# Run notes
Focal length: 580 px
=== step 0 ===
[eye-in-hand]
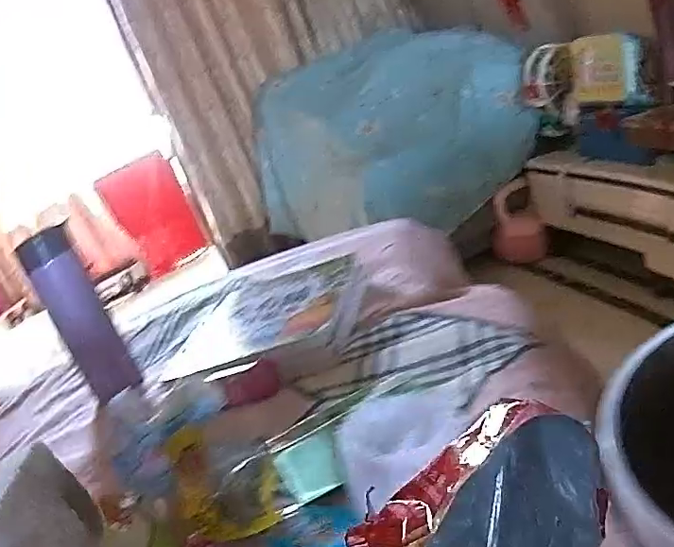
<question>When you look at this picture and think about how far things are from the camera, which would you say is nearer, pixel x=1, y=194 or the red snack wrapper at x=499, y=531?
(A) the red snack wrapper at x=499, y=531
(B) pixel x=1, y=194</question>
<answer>A</answer>
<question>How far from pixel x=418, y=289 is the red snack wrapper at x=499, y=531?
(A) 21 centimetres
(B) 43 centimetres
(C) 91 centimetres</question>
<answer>B</answer>
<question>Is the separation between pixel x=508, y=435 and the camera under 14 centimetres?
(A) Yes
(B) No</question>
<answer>A</answer>
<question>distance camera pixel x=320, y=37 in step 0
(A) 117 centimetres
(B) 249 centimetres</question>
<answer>B</answer>
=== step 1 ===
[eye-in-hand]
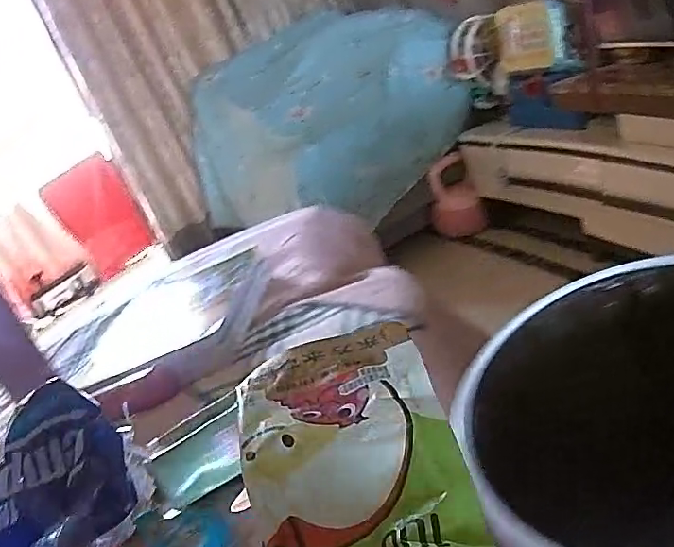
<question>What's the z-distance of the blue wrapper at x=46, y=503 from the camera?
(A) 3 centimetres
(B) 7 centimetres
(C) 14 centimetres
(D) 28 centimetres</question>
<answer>C</answer>
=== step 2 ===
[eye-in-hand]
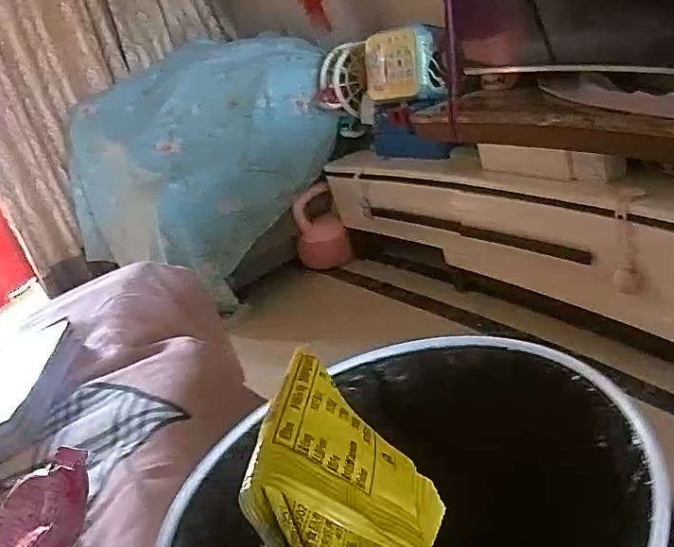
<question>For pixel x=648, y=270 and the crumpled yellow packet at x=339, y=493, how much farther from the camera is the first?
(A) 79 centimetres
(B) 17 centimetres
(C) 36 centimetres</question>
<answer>A</answer>
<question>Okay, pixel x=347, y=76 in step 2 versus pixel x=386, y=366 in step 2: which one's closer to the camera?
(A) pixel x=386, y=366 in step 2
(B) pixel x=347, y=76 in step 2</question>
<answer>A</answer>
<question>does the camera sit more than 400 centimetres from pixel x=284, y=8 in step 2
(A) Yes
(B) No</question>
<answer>B</answer>
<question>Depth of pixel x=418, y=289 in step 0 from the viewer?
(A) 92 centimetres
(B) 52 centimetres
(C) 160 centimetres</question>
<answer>B</answer>
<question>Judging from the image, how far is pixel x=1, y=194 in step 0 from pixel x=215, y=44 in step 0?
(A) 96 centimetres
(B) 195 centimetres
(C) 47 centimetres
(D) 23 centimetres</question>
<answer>B</answer>
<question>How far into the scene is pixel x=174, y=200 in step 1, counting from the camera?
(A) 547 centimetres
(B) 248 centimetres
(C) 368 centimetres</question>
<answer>B</answer>
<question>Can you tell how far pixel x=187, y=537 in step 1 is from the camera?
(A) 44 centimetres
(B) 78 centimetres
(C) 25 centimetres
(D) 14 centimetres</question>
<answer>C</answer>
